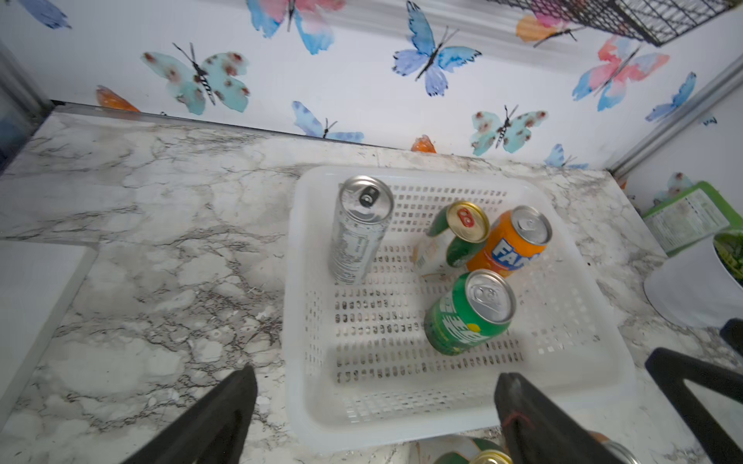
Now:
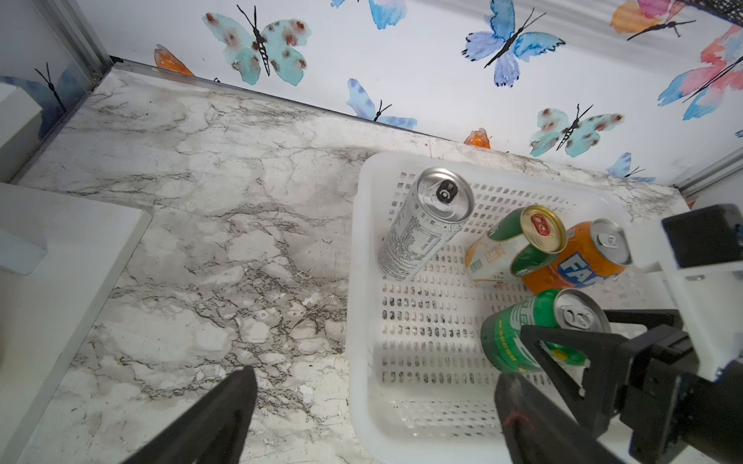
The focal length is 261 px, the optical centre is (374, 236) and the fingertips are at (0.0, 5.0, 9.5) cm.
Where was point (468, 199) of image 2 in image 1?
[390, 201]
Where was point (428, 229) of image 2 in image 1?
[355, 232]
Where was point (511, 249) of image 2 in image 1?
[442, 243]
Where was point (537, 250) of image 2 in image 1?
[464, 241]
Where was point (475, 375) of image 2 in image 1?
[428, 364]
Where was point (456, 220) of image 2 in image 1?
[377, 221]
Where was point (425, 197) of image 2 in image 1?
[348, 203]
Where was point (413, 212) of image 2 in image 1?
[339, 218]
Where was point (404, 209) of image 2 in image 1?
[335, 217]
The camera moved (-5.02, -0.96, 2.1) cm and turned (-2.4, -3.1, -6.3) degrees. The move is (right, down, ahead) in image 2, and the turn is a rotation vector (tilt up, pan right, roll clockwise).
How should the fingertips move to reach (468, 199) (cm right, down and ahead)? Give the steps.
In image 1: (390, 201)
Lens distortion: small
Without the rotation = (390, 201) rotated by (2.4, 3.1, 6.3) degrees = (409, 192)
Disparity in x = 409 − 468 = -59 px
Pixels from centre = 409 − 374 = 35 px
Depth = (focal length × move right − pixels from centre × move ahead) ÷ disparity = (261 × (-5.02) − 35 × 2.1) ÷ (-59) = (-1310.22 − 73.5) ÷ (-59) = -1383.72 ÷ (-59) = 23.5 cm
Right of the camera ≈ 8.4 cm
Down from the camera ≈ -3.1 cm
Offset = (right, down, depth) − fingertips = (8.4, -3.1, 23.5) − (0.0, 5.0, 9.5) = (8.4, -8.1, 14.0) cm
Between the fingers? no
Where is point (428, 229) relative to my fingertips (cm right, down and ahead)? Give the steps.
In image 1: (355, 232)
Lens distortion: small
Without the rotation = (355, 232) rotated by (2.4, 3.1, 6.3) degrees = (370, 220)
Disparity in x = 370 − 428 = -58 px
Pixels from centre = 370 − 374 = -4 px
Depth = (focal length × move right − pixels from centre × move ahead) ÷ disparity = (261 × (-5.02) − (-4) × 2.1) ÷ (-58) = (-1310.22 − (-8.4)) ÷ (-58) = -1301.82 ÷ (-58) = 22.4 cm
Right of the camera = (x − centre x) × depth ÷ focal length = (428 − 374) × 22.4 ÷ 261 = 4.6 cm
Down from the camera = (y − centre y) × depth ÷ focal length = (229 − 236) × 22.4 ÷ 261 = -0.6 cm
Offset = (right, down, depth) − fingertips = (4.6, -0.6, 22.4) − (0.0, 5.0, 9.5) = (4.6, -5.6, 12.9) cm
Between the fingers? no
